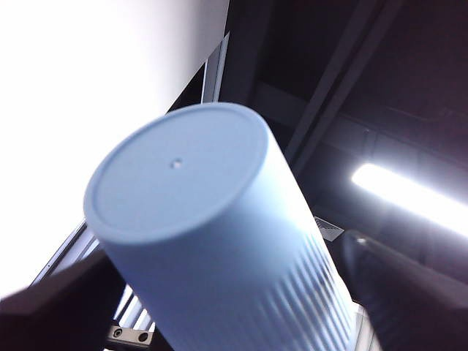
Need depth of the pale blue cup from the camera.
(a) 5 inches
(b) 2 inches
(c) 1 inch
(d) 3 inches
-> d
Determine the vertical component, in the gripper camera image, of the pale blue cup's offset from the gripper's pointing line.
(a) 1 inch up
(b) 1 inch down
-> a
